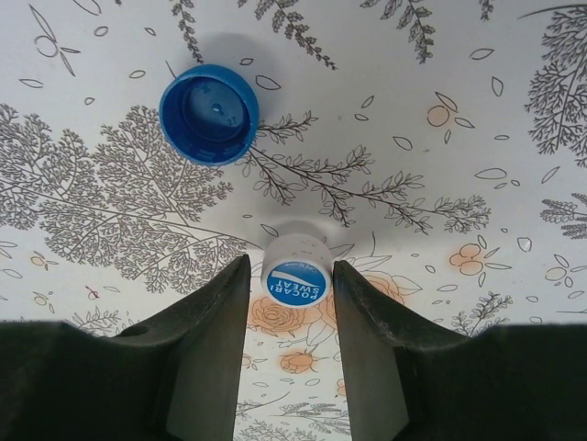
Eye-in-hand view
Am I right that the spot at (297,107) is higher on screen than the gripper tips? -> yes
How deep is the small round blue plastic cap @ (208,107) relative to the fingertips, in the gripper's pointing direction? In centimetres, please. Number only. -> 2.7
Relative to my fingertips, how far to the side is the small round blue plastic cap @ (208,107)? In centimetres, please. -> 2.8 left
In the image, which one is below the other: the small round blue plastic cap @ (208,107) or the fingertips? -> the fingertips
